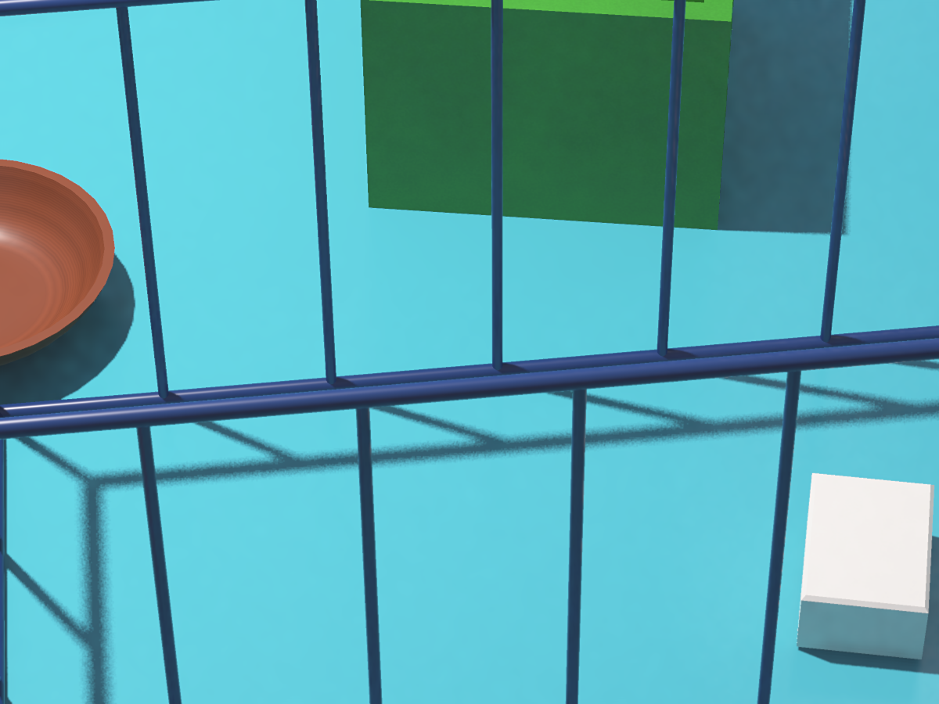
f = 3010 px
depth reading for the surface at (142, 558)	80.3 cm
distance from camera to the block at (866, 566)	77.2 cm
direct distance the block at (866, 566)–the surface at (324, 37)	29.0 cm
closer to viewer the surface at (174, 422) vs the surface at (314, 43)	the surface at (174, 422)
